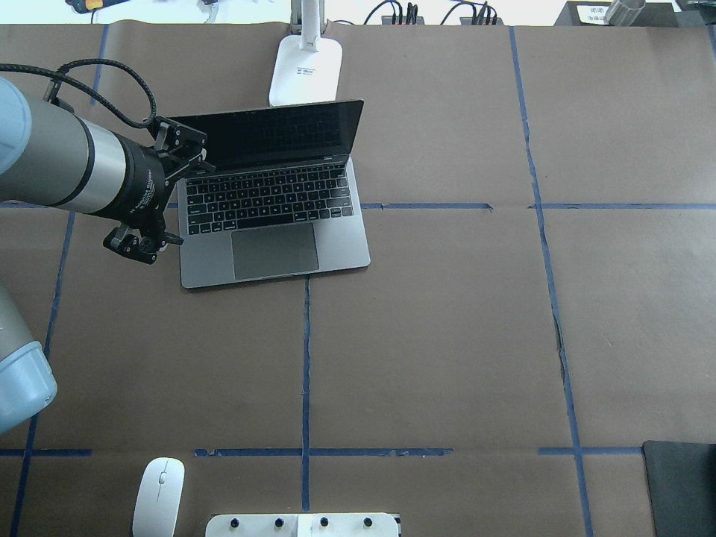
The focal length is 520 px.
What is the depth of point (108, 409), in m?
0.774
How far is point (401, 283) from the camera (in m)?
0.853
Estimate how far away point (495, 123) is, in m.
0.967
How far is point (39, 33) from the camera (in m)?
1.030
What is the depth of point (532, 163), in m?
0.931
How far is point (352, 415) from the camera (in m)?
0.776
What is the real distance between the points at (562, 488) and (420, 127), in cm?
63.4
